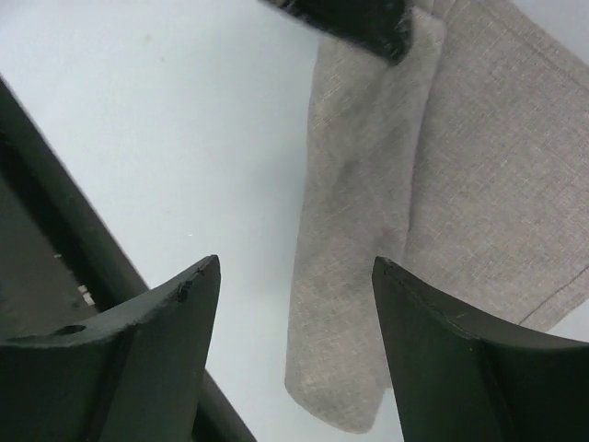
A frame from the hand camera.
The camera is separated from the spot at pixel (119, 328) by 76 millimeters.
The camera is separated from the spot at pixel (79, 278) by 262 millimeters.
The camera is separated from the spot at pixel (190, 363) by 111 millimeters.
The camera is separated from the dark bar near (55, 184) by 253 millimeters.
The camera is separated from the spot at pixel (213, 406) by 271 millimeters.
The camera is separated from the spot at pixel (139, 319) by 83 millimeters.
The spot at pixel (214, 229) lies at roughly 246 millimeters from the camera.
